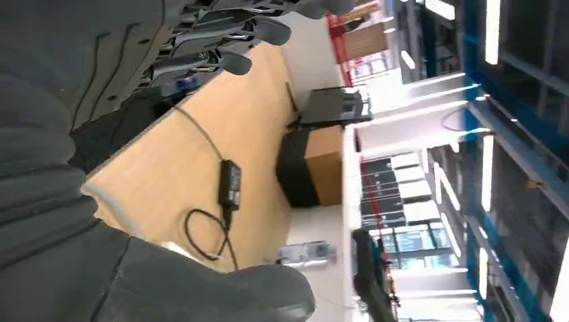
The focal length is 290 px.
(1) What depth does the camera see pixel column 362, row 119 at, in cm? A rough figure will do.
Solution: 120
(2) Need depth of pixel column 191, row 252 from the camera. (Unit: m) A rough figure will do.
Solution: 0.52
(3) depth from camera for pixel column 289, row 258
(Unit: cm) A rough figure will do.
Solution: 89
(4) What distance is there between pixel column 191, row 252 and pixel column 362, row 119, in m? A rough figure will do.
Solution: 0.91
